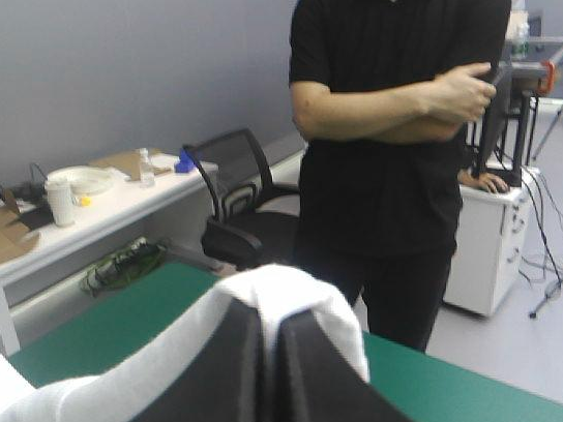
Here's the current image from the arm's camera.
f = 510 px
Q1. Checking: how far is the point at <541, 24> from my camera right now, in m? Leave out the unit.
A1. 4.73

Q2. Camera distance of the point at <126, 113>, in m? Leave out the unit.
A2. 2.75

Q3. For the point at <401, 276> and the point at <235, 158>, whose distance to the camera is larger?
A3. point at <235, 158>

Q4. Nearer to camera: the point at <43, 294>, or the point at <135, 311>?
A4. point at <135, 311>

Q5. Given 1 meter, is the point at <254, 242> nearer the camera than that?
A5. no

